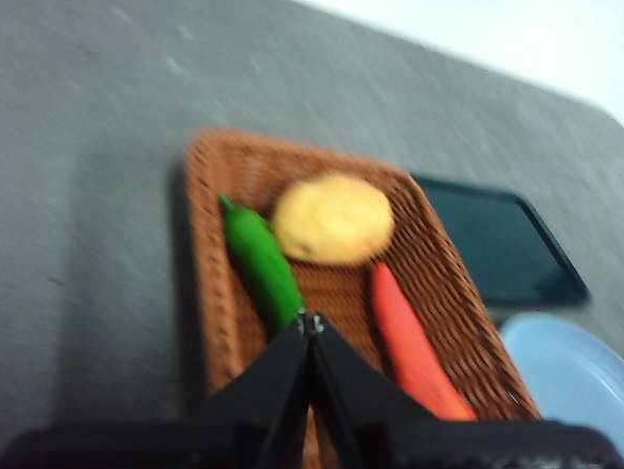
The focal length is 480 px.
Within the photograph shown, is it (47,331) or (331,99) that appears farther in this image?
(331,99)

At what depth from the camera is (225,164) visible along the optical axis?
33.8 centimetres

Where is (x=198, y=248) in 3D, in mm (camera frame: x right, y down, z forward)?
(-62, 8, 263)

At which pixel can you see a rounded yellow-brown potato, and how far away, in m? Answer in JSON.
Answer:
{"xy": [331, 221], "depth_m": 0.319}

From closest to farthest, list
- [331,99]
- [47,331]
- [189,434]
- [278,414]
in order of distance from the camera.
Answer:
[189,434] < [278,414] < [47,331] < [331,99]

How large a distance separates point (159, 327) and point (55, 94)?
0.705 feet

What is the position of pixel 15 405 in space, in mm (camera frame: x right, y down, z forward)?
(-143, 82, 232)

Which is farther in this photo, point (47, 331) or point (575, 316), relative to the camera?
point (575, 316)

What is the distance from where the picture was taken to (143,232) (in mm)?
329

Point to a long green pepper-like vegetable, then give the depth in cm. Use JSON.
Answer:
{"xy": [262, 265], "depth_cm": 30.1}

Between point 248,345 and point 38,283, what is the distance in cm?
12.5

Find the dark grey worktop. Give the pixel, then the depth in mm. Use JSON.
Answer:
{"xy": [81, 188], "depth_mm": 330}

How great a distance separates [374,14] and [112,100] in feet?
1.76

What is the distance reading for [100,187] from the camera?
33.8 centimetres

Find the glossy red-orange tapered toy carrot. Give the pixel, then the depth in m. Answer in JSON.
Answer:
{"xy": [413, 348], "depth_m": 0.311}

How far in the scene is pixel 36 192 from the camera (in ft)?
1.02

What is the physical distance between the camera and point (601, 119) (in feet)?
3.44

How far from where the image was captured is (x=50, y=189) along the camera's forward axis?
319 mm

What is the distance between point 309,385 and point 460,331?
0.24m

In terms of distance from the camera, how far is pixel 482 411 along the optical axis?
1.012 ft

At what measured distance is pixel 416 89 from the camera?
70.4cm
